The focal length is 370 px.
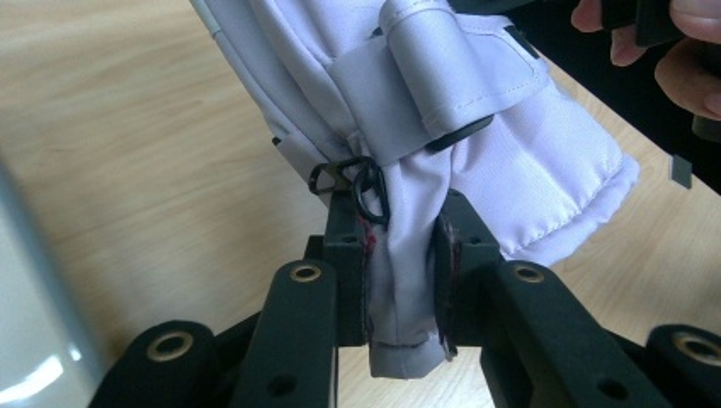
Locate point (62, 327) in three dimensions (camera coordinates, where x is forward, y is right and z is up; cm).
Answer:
(12.1, -9.9, -4.1)

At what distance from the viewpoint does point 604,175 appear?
0.421 feet

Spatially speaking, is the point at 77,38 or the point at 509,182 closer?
the point at 509,182

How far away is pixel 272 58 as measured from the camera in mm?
101

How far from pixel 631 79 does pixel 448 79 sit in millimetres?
508

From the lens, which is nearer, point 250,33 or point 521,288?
point 521,288

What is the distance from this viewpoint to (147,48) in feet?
1.007

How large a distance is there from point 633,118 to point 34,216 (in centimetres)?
57.4

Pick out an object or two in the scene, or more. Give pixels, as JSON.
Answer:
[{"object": "lilac fabric", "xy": [476, 138]}]

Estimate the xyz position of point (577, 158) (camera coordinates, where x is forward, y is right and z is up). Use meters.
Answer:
(0.128, 0.075, 0.016)

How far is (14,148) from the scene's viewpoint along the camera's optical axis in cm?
23.6

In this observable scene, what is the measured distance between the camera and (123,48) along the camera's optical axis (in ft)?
0.986

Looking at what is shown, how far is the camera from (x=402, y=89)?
0.275ft

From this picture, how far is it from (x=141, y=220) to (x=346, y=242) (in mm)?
204

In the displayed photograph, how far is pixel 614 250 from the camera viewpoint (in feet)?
1.030

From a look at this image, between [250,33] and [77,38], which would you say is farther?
[77,38]

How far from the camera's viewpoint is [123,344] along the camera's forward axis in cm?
19.5

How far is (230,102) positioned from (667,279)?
395 millimetres
